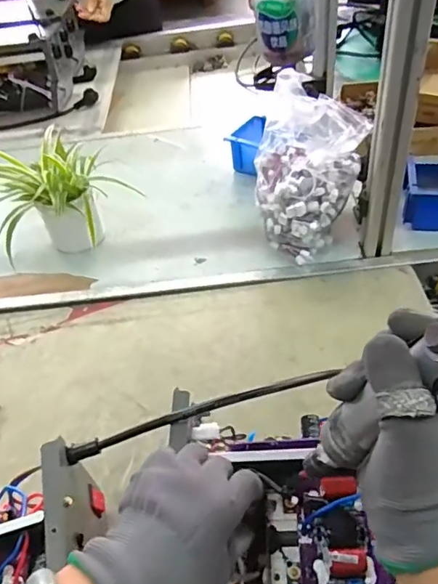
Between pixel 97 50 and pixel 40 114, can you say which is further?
pixel 97 50

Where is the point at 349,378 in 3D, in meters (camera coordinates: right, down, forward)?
(0.083, 0.055, 0.323)

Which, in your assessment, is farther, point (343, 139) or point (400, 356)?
point (343, 139)

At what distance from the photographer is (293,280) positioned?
76.7 cm

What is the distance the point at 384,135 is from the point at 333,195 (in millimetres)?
115

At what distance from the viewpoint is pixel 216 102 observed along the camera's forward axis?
1410 mm

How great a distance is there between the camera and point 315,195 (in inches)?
28.85

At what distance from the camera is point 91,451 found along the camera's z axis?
1.514 ft

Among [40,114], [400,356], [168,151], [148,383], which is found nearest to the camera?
[400,356]

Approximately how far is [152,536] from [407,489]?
0.16 m

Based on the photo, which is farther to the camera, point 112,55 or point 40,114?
point 112,55

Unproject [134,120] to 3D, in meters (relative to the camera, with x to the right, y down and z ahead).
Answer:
(-0.222, -0.445, 1.363)

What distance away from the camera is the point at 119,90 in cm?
153.6

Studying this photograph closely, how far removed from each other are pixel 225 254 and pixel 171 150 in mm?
382

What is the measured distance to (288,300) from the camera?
2.425 feet

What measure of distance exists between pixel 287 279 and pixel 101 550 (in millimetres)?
520

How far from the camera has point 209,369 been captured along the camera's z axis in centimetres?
67.1

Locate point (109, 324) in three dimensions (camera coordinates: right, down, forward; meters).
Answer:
(-0.162, 0.048, 0.754)

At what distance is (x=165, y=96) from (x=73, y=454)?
1.24 meters

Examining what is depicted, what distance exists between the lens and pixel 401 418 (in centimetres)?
26.4

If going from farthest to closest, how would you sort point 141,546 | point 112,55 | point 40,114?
1. point 112,55
2. point 40,114
3. point 141,546

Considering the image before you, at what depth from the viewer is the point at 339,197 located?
29.39 inches

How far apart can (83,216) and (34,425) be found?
33.5 centimetres
